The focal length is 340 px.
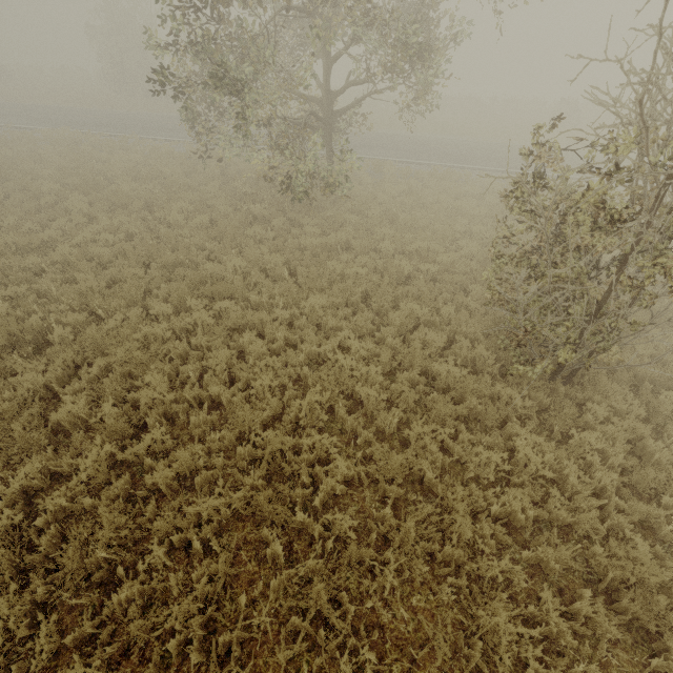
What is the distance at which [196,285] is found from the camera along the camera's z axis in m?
8.45

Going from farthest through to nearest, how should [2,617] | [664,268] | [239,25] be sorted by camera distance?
[239,25] → [664,268] → [2,617]

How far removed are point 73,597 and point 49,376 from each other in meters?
3.82

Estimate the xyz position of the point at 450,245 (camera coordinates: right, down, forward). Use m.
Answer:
(3.64, -2.90, 10.73)

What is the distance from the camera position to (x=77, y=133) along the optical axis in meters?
18.0

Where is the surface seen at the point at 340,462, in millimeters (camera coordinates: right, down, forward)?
(53, 1806, 4836)

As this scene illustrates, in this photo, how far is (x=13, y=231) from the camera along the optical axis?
9.78 m

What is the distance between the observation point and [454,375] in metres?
6.13

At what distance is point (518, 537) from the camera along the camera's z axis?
181 inches

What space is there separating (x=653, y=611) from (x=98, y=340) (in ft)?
29.7

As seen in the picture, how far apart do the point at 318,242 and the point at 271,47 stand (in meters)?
4.63

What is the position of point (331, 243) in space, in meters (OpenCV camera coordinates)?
(-0.14, -2.79, 10.10)

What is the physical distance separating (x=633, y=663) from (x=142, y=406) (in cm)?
699

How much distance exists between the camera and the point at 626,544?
4594 millimetres

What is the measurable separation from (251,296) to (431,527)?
237 inches

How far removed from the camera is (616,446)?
5.39 m

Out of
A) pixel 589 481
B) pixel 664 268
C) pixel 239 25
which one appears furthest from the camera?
pixel 239 25

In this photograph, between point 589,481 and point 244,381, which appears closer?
point 589,481

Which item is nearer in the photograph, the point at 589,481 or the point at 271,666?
the point at 271,666

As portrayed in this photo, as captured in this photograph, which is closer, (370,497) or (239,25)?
(370,497)
